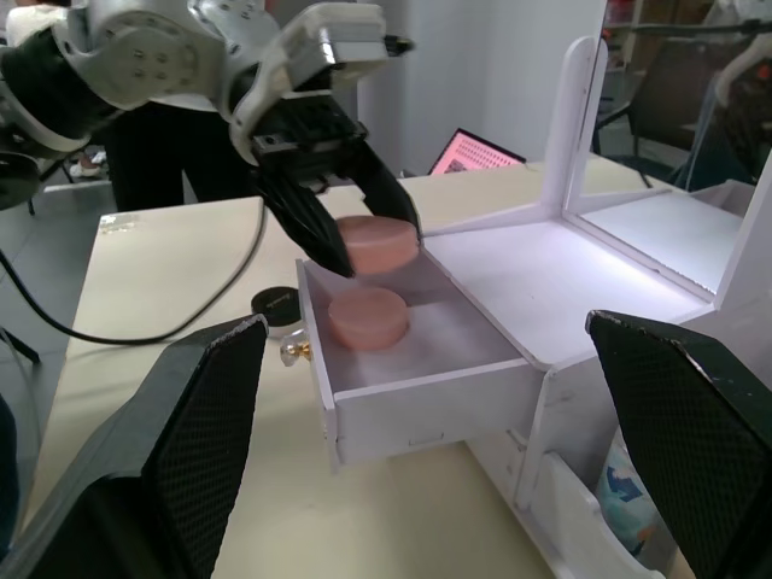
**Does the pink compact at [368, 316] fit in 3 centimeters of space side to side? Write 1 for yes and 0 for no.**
0

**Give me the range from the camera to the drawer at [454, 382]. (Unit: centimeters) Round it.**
Depth: 22 centimeters.

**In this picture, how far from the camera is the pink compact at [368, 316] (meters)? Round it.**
0.30 meters or so.

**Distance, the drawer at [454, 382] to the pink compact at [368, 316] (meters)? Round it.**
It's about 0.09 meters.

